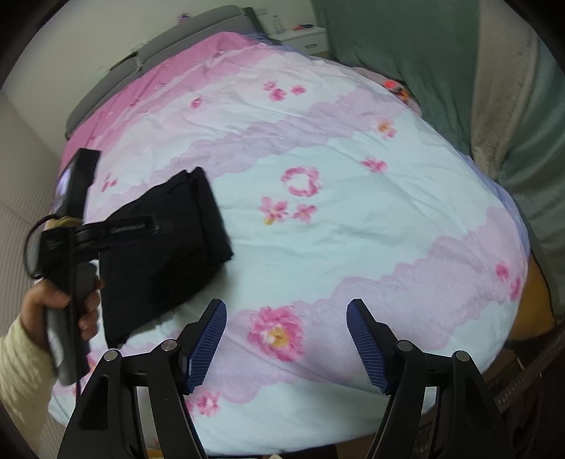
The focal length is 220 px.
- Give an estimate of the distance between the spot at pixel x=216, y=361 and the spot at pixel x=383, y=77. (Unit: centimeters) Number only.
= 161.2
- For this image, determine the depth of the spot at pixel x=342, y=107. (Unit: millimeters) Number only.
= 394
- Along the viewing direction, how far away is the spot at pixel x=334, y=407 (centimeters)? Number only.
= 20.6
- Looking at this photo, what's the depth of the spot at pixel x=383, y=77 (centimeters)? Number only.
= 99.7
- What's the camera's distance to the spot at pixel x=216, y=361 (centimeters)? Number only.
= 25.9
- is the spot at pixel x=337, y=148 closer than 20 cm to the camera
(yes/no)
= no
